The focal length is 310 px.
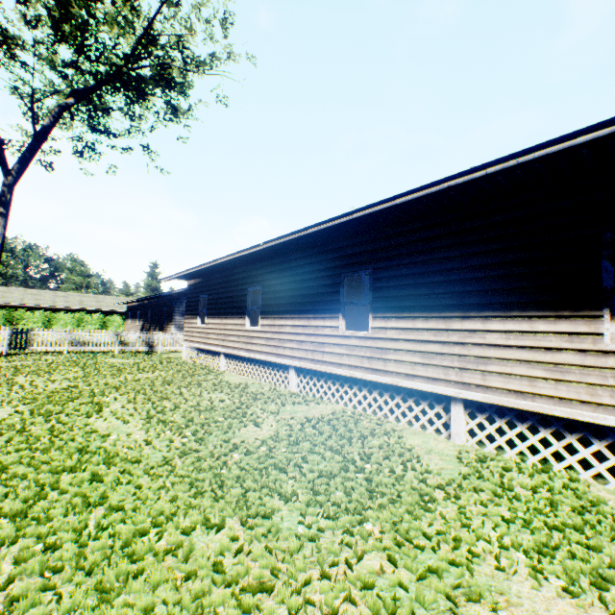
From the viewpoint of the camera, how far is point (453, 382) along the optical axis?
570 cm

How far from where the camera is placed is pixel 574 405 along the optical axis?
4379mm

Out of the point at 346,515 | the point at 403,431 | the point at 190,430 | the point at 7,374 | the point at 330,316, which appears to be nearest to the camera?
the point at 346,515

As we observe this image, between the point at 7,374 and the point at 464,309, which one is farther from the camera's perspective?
the point at 7,374

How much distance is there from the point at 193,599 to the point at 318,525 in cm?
132

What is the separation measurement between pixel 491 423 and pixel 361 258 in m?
4.79

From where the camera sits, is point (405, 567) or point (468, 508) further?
point (468, 508)

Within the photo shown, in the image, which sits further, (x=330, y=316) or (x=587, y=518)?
(x=330, y=316)

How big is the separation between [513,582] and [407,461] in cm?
222

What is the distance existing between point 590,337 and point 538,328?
1.99ft

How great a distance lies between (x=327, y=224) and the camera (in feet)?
22.6

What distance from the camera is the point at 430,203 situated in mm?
5719

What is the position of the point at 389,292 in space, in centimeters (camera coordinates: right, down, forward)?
(185, -34, 693)

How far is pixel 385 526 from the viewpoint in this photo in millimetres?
3102

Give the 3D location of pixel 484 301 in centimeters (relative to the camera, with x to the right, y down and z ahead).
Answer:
(311, -11, 539)

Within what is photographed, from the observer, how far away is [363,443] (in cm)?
540

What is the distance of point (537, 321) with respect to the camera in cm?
479

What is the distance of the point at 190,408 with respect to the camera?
272 inches

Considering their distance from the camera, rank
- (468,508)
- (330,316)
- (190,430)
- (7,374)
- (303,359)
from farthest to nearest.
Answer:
1. (7,374)
2. (303,359)
3. (330,316)
4. (190,430)
5. (468,508)

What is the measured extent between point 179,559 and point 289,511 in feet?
3.82

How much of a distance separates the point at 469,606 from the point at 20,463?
17.6 feet

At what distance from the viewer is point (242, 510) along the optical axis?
3250 mm

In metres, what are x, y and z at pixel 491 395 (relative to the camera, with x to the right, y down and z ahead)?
(3.11, 1.49, 5.20)
